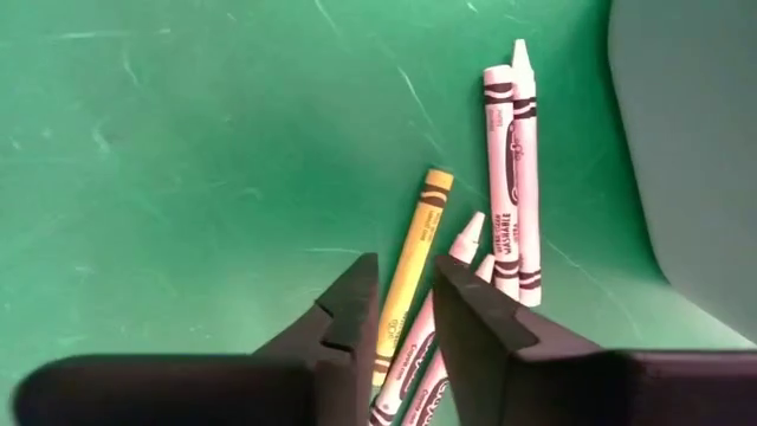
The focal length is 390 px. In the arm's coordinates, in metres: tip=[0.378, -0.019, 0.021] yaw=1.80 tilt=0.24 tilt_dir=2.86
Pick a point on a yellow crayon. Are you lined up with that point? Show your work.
Yellow crayon: pixel (432, 200)
Where the gripper would land: (398, 256)
Gap right in the picture ≈ 0.012 m
Gap up in the picture ≈ 0.019 m
Picture right, in the arm's axes = (cos(yaw), sin(yaw)) = (cos(1.80), sin(1.80)) = (-0.227, 0.974)
Picture up, in the arm's axes = (-sin(yaw), cos(yaw)) = (-0.974, -0.227)
Move = gap right × picture right + gap up × picture up = 0.012 × (-0.227, 0.974) + 0.019 × (-0.974, -0.227) = (-0.021, 0.007) m
Goal = tip + move = (0.378, -0.019) + (-0.021, 0.007) = (0.357, -0.012) m
Distance to move = √((-0.021)² + 0.007²) = 0.022 m
Lined up (within 0.02 m)? 0.022 ≥ 0.02, so no
